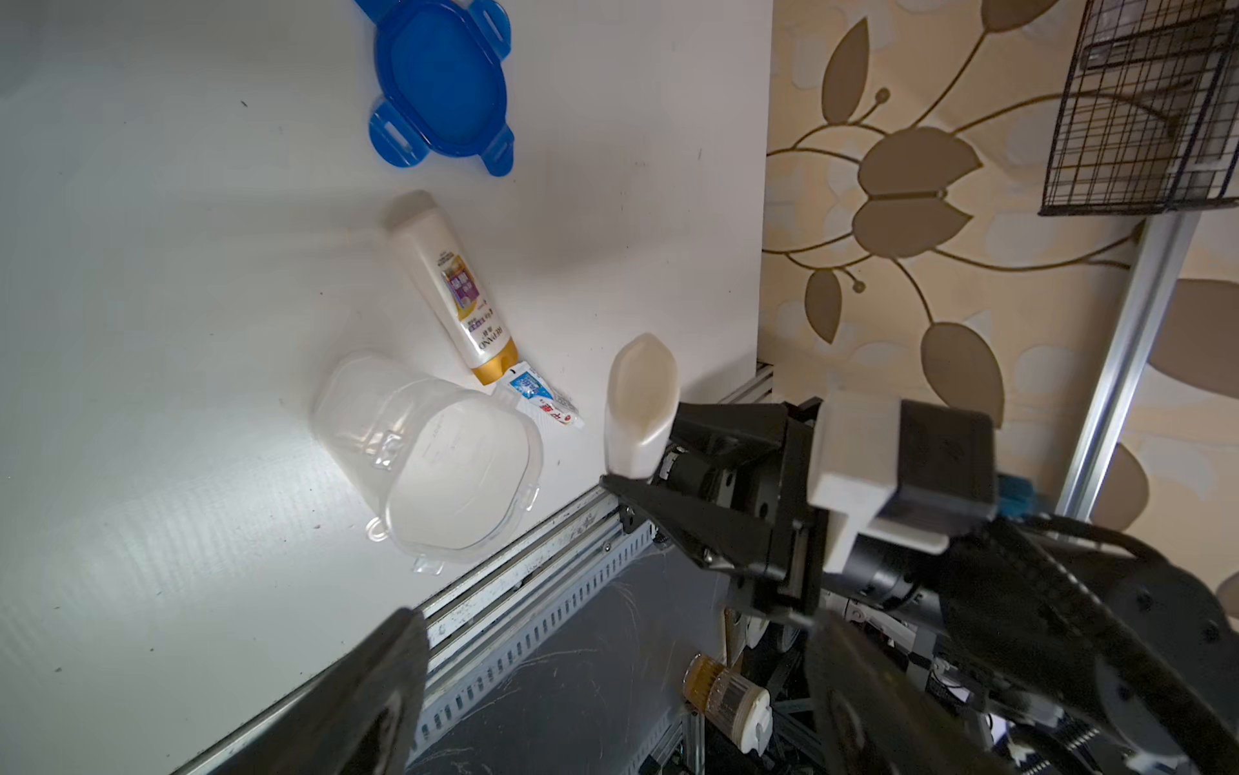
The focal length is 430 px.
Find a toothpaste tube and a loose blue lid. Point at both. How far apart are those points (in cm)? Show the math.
Toothpaste tube: pixel (544, 402), depth ≈ 39.7 cm
Loose blue lid: pixel (438, 87), depth ≈ 27.9 cm
Gap in the image plane ≈ 20.1 cm
Depth gap = 39.7 - 27.9 = 11.8 cm
Straight-line distance = sqrt(gap in the image plane^2 + depth gap^2) = sqrt(20.1^2 + 11.8^2) = 23.3 cm
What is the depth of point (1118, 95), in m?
0.41
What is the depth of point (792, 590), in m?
0.19
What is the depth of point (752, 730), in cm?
68.4
